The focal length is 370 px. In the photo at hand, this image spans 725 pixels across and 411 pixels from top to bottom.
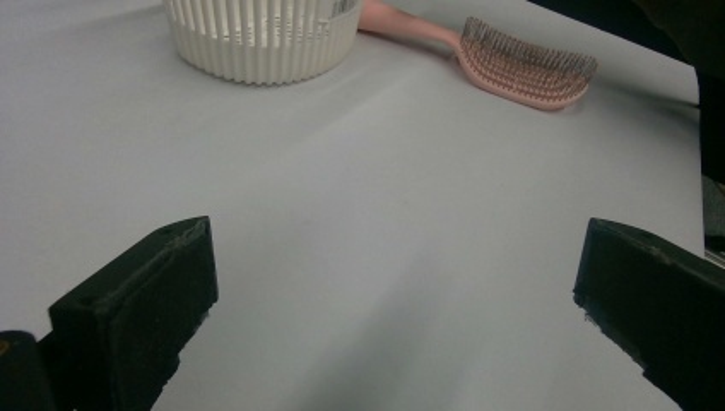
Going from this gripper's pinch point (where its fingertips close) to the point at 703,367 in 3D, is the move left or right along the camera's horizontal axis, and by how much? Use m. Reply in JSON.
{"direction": "right", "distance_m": 0.049}

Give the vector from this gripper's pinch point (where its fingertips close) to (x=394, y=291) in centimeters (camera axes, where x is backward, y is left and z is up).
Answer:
(-6.6, -0.6, -3.4)

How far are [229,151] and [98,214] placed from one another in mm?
74

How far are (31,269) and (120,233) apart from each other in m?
0.034

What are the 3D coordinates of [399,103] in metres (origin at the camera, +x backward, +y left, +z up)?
(-0.285, -0.028, 0.078)

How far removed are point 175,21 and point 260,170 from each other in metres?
0.121

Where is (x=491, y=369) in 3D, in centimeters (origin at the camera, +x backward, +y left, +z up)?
(-16.4, -5.7, -7.2)

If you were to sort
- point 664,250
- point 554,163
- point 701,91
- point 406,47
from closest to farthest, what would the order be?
point 664,250
point 554,163
point 406,47
point 701,91

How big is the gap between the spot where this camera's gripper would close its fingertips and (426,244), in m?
0.093

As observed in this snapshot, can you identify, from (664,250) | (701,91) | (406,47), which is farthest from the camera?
(701,91)

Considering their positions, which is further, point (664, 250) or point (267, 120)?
point (267, 120)

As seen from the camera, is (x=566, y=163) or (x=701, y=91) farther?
(x=701, y=91)

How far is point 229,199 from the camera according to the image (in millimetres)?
196

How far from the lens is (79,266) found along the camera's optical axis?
158 mm

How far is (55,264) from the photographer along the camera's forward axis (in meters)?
0.157

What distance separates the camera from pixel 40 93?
8.65 inches

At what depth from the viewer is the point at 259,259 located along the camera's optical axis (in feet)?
0.580

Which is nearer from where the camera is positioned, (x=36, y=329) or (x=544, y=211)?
(x=36, y=329)

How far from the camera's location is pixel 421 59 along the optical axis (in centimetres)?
33.8

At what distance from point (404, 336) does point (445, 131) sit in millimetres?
161

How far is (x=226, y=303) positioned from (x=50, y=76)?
0.197m

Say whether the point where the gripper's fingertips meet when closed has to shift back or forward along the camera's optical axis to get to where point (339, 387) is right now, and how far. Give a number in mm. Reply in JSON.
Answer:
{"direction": "forward", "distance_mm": 34}

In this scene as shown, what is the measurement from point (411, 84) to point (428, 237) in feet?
0.508

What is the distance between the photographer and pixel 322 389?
0.146m

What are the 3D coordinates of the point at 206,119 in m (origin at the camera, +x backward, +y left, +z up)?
(-0.232, 0.098, 0.054)

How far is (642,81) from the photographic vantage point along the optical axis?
0.402 metres

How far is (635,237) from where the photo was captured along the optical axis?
76mm
